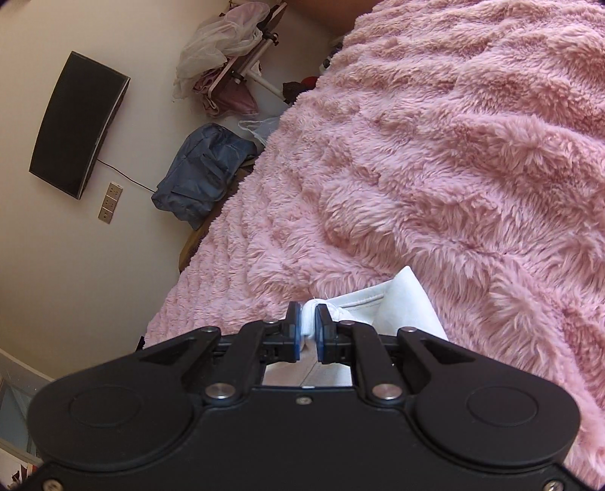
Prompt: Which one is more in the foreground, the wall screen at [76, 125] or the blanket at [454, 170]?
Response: It looks like the blanket is nearer.

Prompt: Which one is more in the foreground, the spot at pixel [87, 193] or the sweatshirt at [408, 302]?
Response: It looks like the sweatshirt at [408, 302] is nearer.

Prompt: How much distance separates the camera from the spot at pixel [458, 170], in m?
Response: It's 0.181 m away.

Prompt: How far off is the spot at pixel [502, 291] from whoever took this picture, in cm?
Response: About 12.5 cm from the camera.

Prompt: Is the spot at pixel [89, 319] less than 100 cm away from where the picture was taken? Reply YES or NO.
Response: NO

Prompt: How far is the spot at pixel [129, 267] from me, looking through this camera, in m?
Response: Its depth is about 1.599 m.

